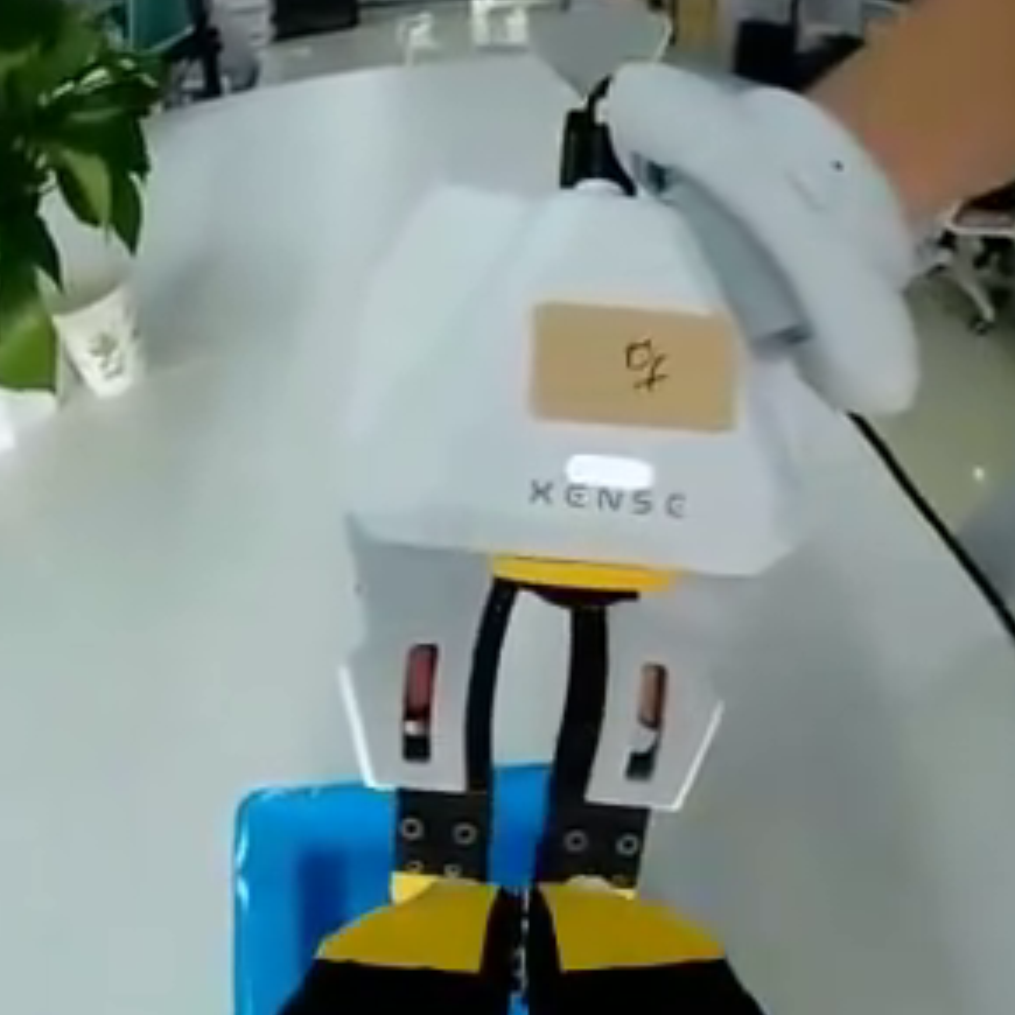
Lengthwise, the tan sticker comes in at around 25 mm.
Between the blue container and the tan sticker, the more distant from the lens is the blue container.
